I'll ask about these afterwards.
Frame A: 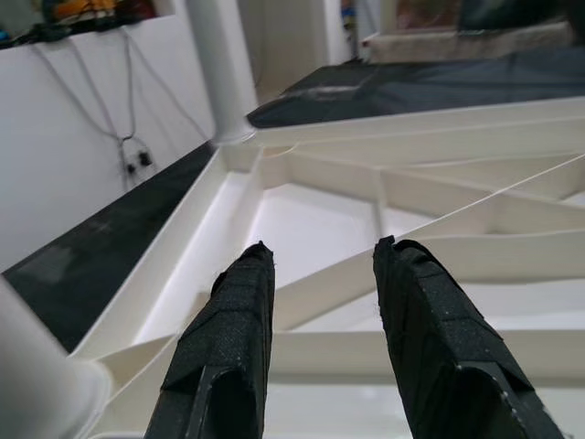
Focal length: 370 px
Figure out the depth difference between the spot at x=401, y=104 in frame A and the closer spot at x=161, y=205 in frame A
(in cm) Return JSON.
{"value_cm": 16.5}
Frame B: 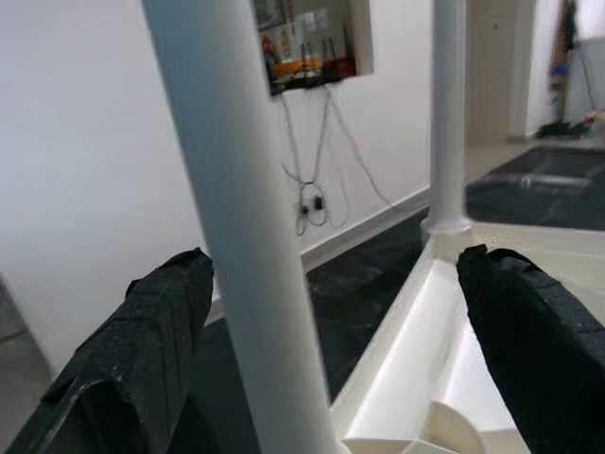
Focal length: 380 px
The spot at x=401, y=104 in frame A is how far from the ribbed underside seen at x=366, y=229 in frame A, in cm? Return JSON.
{"value_cm": 32.1}
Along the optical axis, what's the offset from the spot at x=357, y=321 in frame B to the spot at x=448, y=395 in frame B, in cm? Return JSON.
{"value_cm": -8.7}
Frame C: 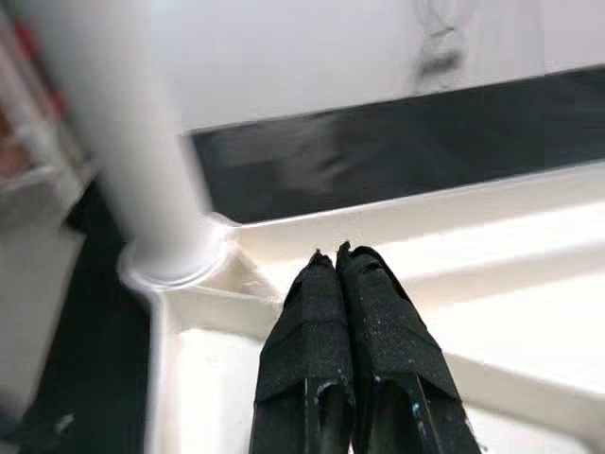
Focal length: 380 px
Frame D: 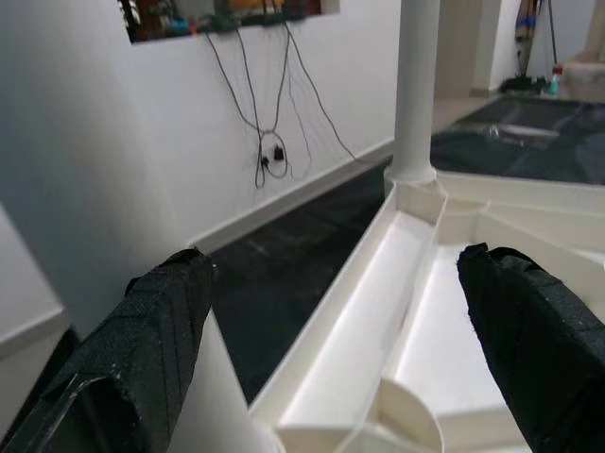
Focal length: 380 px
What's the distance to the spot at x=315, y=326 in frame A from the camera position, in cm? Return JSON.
{"value_cm": 19.1}
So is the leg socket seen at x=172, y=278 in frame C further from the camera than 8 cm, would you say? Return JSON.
{"value": true}
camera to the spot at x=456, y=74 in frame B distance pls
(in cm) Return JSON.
{"value_cm": 37.0}
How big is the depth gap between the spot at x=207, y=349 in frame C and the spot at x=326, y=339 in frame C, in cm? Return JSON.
{"value_cm": 11.5}
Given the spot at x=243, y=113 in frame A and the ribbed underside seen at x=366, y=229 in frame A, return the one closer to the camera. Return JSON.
{"value": "ribbed underside seen at x=366, y=229 in frame A"}
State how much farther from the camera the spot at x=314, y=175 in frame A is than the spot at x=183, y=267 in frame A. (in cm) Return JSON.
{"value_cm": 5.1}
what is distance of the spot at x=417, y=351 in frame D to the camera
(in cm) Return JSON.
{"value_cm": 23.2}
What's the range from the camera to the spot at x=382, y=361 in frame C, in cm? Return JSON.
{"value_cm": 6.1}
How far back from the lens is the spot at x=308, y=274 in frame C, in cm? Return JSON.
{"value_cm": 8.4}
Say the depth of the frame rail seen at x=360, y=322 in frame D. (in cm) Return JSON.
{"value_cm": 26.4}
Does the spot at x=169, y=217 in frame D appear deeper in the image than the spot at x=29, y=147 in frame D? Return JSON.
{"value": true}
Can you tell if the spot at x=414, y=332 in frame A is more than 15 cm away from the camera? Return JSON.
{"value": false}
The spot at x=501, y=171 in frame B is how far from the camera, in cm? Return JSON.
{"value_cm": 68.2}
